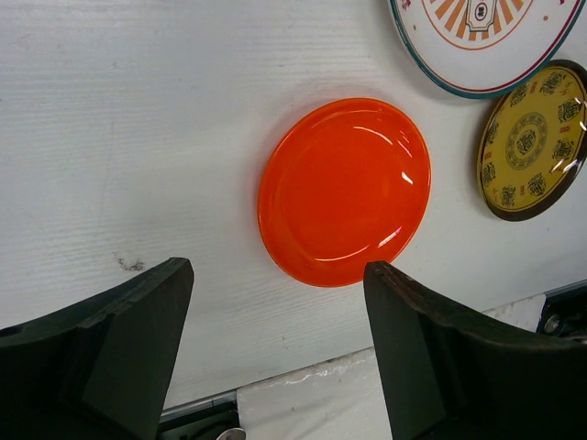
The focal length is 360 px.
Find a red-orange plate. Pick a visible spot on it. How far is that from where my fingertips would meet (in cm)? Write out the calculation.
Where the fingertips would meet: at (276, 266), depth: about 14.9 cm
Red-orange plate: at (345, 188), depth: about 28.0 cm
Ahead = object depth - fingertip depth = 28.0 - 14.9 = 13.1 cm
Right of the fingertips: about 4.9 cm
Down from the fingertips: about -4.6 cm
Total distance = sqrt(ahead^2 + right^2 + down^2) = sqrt(13.1^2 + 4.9^2 + (-4.6)^2) = 14.7 cm
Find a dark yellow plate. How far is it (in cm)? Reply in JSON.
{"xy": [533, 151], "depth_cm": 35.1}
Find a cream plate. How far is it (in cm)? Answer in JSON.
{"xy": [478, 48], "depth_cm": 28.5}
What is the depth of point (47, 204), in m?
0.215
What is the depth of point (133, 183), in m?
0.228
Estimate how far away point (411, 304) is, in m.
0.093
